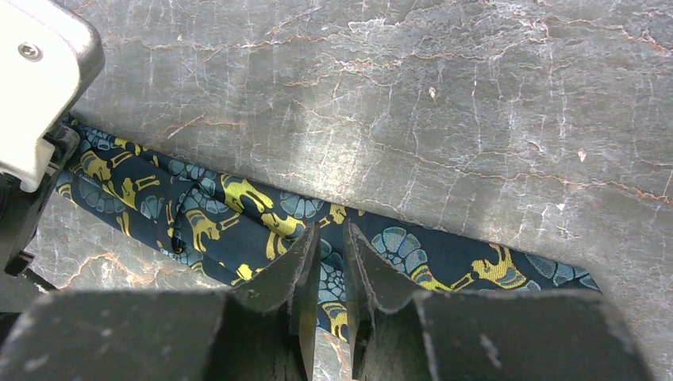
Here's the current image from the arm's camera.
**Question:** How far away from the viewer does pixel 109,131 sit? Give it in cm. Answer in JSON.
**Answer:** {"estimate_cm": 24.7}

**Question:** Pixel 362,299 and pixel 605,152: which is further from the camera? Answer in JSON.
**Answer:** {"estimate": "pixel 605,152"}

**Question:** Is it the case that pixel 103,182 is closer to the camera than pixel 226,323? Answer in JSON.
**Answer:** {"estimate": false}

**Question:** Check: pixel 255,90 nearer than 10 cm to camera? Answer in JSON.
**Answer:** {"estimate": false}

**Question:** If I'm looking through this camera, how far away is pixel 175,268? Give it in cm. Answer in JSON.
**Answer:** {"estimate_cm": 22.8}

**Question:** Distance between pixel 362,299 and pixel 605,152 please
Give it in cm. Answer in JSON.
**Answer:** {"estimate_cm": 14.1}

